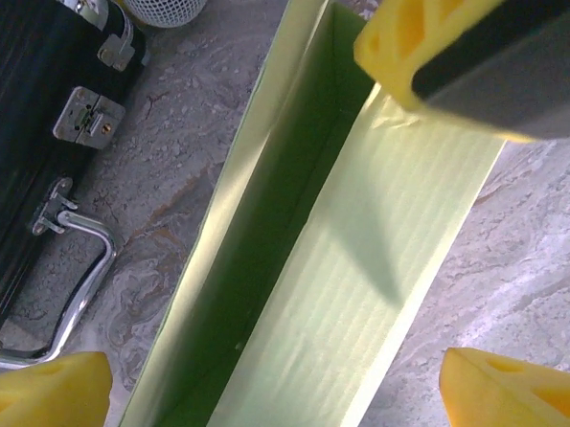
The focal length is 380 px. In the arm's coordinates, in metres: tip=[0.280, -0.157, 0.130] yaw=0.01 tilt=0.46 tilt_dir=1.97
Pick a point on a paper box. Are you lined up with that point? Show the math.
Paper box: pixel (370, 249)
Where the gripper would land: (274, 368)
Offset right in the picture: about 0.023 m
Offset up in the picture: about 0.031 m
Picture right, in the arm's axes = (cos(yaw), sin(yaw)) = (cos(0.01), sin(0.01)) = (1.000, 0.010)
Picture up, in the arm's axes = (-sin(yaw), cos(yaw)) = (-0.010, 1.000)
Move = offset right * picture right + offset up * picture up = 0.023 * (1.000, 0.010) + 0.031 * (-0.010, 1.000) = (0.023, 0.031) m
Target = tip + move = (0.280, -0.157) + (0.023, 0.031) = (0.303, -0.126) m
Distance to move = sqrt(0.023^2 + 0.031^2) = 0.039 m
Lined up (within 0.02 m)? 0.039 >= 0.02, so no
